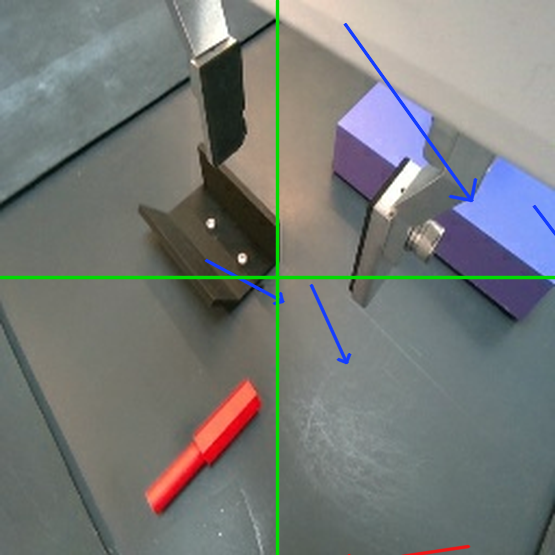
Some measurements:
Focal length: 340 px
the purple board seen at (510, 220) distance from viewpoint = 12.2in
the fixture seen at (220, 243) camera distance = 14.2in
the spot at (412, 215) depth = 4.0in
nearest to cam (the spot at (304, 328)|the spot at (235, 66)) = the spot at (235, 66)
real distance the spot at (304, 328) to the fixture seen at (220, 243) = 4.4in
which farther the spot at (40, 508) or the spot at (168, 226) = the spot at (168, 226)
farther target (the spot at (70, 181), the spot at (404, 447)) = the spot at (70, 181)
